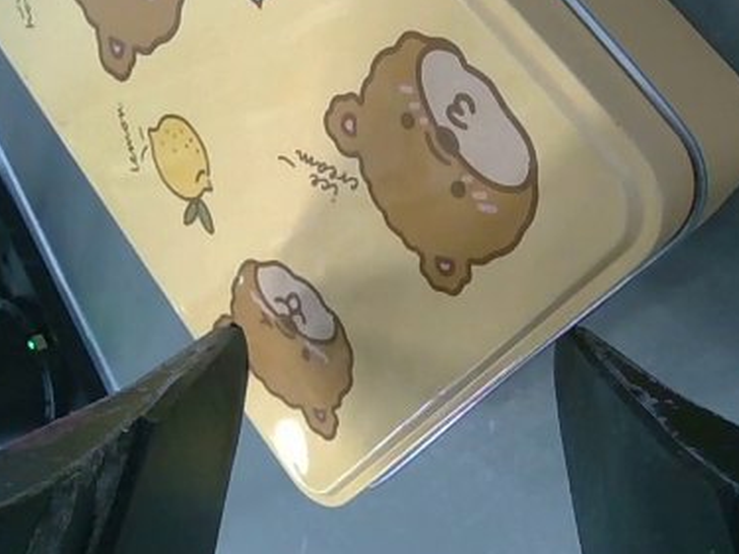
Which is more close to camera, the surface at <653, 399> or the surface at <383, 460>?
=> the surface at <653, 399>
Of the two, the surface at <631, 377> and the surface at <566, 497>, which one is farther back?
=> the surface at <566, 497>
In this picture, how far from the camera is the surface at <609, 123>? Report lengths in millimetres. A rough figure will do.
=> about 103 millimeters
